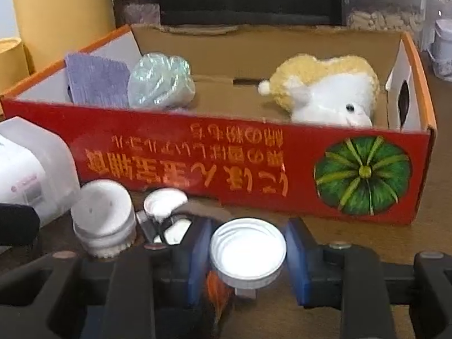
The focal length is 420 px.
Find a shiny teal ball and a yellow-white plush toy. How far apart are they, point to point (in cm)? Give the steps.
Shiny teal ball: at (160, 80), depth ≈ 39.7 cm
Yellow-white plush toy: at (324, 89), depth ≈ 32.6 cm
Gap across the image ≈ 14.4 cm
Depth gap = 39.7 - 32.6 = 7.1 cm
Distance = √(gap across the image² + depth gap²) = √(14.4² + 7.1²) = 16.1 cm
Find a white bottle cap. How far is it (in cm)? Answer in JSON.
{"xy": [248, 252], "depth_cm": 11.8}
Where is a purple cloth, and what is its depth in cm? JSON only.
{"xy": [96, 78], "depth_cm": 41.4}
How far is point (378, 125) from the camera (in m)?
0.383
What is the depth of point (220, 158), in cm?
26.9
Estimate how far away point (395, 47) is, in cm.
42.5
